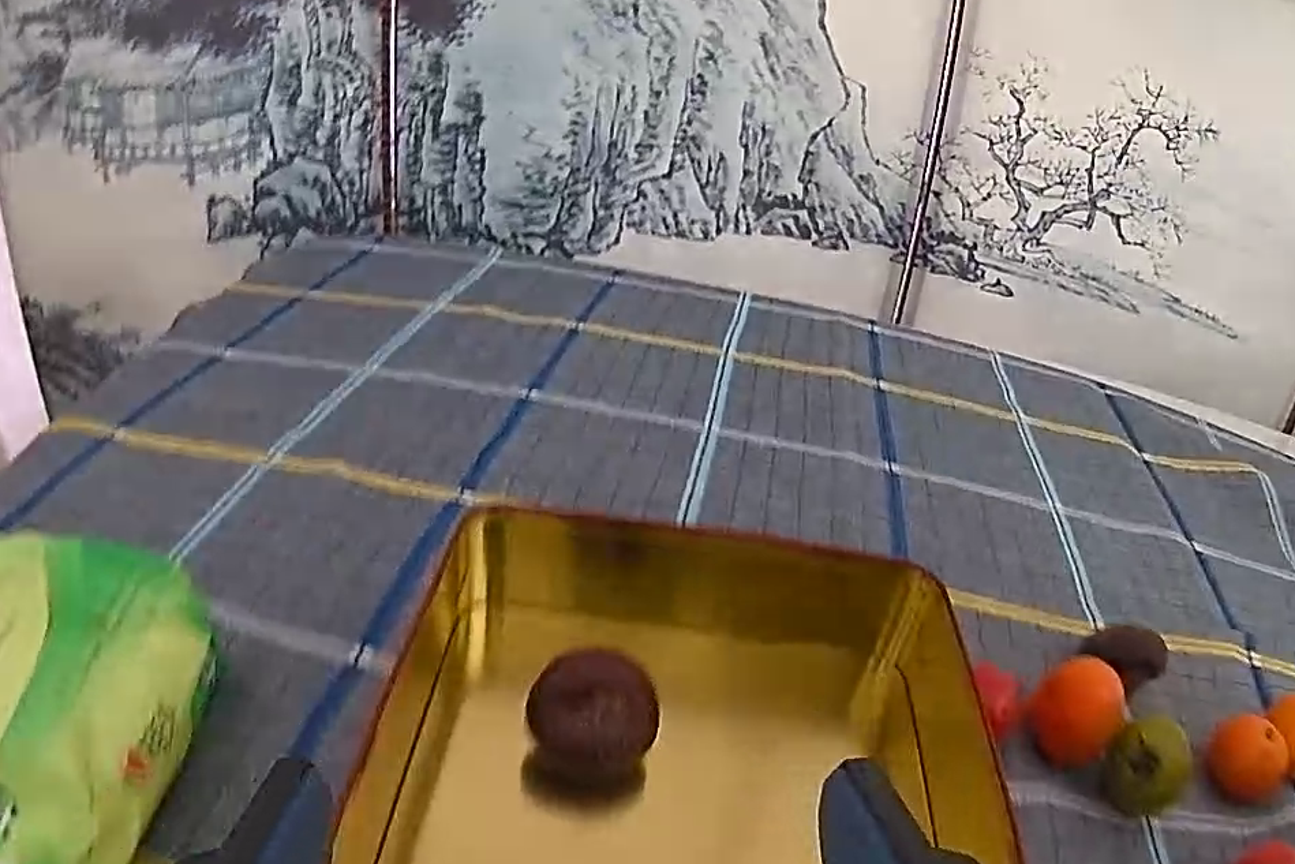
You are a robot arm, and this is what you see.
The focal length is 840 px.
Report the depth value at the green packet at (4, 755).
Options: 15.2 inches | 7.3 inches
7.3 inches
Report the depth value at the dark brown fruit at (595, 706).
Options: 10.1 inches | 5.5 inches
10.1 inches
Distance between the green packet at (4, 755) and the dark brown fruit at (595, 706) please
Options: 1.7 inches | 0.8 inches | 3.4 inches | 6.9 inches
6.9 inches
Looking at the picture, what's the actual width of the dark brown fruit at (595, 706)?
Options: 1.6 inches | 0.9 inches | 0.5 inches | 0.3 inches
1.6 inches
